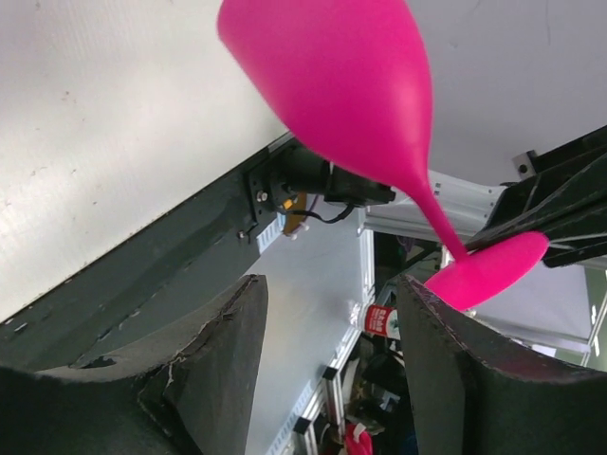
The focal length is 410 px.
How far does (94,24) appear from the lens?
0.301 metres

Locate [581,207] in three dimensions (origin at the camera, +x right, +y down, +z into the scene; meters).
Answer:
(0.150, -0.011, 0.209)

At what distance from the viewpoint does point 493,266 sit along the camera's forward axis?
0.197 m

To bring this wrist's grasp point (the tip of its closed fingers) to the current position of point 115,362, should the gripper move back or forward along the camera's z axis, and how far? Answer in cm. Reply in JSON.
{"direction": "back", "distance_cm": 7.7}

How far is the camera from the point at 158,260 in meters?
0.392

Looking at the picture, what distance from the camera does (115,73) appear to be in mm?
321

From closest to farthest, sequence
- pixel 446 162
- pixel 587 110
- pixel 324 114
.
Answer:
pixel 324 114, pixel 587 110, pixel 446 162

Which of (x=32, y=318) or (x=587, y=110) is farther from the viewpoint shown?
(x=587, y=110)

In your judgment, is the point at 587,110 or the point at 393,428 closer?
the point at 587,110

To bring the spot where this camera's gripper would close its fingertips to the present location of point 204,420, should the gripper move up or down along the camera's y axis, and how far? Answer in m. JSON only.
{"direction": "down", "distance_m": 0.019}

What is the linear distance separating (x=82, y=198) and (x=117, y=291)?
3.38 inches

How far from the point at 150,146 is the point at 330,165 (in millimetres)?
231

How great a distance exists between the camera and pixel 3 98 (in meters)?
0.259

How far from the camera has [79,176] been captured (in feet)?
1.018

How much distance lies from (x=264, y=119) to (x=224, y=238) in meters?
0.153

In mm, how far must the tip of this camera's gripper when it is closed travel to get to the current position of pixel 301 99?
81

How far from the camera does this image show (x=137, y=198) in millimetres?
360

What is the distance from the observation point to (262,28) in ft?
0.569

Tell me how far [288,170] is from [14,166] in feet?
1.054

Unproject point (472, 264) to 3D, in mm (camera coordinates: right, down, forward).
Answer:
(85, 19, 199)

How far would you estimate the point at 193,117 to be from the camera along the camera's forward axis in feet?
1.319

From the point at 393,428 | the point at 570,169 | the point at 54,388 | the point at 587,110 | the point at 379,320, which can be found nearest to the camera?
the point at 54,388

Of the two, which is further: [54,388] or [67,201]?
[67,201]

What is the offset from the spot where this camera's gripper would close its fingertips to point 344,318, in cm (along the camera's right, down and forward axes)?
(8.2, 17.8, 74.7)

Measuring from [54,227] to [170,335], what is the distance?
254 millimetres

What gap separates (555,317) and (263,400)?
257.4 centimetres

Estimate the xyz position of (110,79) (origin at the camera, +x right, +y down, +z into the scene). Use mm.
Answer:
(-144, -111, 319)
